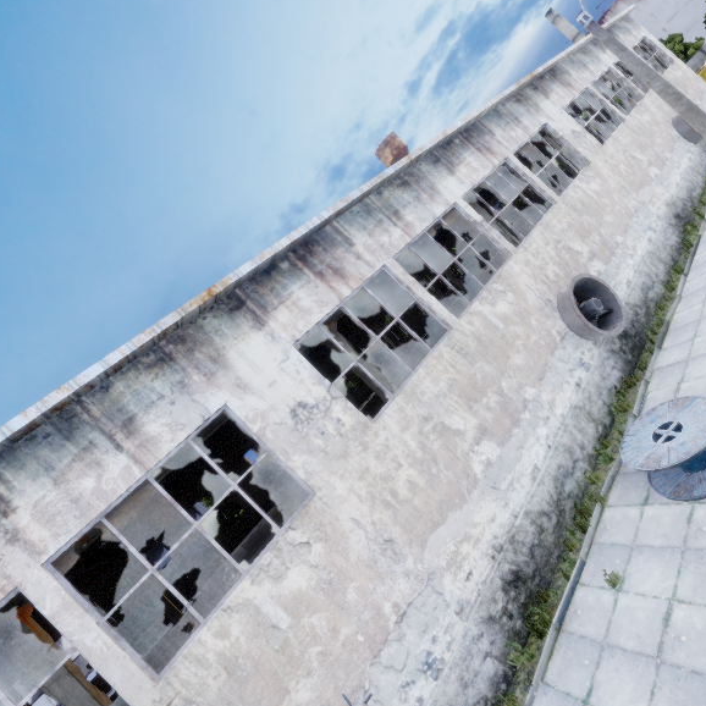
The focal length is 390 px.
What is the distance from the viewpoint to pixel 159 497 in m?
23.0

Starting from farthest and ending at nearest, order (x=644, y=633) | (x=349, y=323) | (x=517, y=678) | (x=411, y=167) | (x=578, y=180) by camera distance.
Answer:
(x=349, y=323)
(x=578, y=180)
(x=411, y=167)
(x=517, y=678)
(x=644, y=633)

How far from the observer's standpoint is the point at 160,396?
785 centimetres

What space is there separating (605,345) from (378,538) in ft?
31.9

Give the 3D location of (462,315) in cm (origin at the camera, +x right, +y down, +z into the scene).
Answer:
(319, -110, 1130)

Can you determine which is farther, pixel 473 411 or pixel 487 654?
pixel 473 411

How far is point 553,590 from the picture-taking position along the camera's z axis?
28.1 feet

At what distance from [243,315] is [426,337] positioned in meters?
22.8

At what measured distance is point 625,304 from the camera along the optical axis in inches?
539

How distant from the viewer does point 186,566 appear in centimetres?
2221

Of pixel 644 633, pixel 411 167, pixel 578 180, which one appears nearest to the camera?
pixel 644 633

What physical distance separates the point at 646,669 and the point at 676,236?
17.3 metres

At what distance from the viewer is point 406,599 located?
7879mm

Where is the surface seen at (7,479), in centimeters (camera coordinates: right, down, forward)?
(-573, 209, 665)

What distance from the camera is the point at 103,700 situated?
828 centimetres

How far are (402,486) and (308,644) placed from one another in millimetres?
3325

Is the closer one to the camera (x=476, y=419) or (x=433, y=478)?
(x=433, y=478)

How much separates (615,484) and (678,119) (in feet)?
74.5

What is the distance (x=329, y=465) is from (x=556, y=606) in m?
5.68

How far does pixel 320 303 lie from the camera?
9.79 metres

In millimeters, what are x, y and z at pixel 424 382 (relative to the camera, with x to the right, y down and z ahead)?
(1809, 740, 9871)

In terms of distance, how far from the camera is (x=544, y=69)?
1775cm

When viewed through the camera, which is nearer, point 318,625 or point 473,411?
point 318,625
